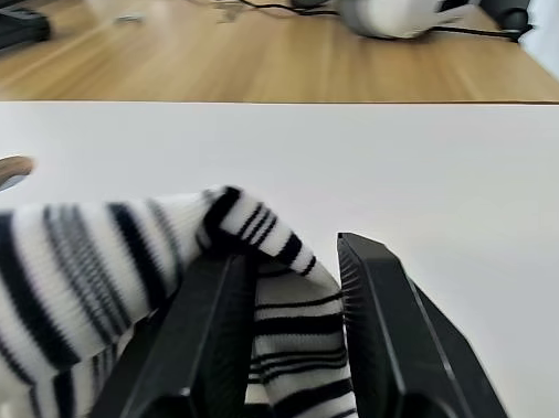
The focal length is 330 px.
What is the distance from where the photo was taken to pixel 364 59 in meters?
0.422

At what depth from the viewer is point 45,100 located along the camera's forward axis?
388 millimetres

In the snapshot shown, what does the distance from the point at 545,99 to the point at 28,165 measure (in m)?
0.474

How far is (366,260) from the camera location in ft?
0.243

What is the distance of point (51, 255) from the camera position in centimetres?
6.8

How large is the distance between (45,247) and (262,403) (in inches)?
2.60

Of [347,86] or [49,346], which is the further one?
[347,86]

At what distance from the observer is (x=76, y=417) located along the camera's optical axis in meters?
0.077

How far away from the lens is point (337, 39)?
1.580ft

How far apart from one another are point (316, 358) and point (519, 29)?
54.7 centimetres

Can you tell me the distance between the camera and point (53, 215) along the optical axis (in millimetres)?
73

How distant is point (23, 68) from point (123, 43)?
13.4cm

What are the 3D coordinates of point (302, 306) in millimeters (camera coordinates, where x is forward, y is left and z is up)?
(86, -6, -25)

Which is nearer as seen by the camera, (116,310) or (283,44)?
(116,310)

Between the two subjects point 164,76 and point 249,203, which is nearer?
point 249,203

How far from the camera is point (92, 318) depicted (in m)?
0.069

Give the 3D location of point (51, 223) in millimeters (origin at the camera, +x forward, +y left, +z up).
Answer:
(71, 46, -3)

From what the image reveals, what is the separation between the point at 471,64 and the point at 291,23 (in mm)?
293

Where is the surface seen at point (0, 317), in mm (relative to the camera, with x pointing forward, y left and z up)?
(66, 53, -21)

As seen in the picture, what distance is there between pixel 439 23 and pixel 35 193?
0.486 m

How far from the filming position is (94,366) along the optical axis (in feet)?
0.248
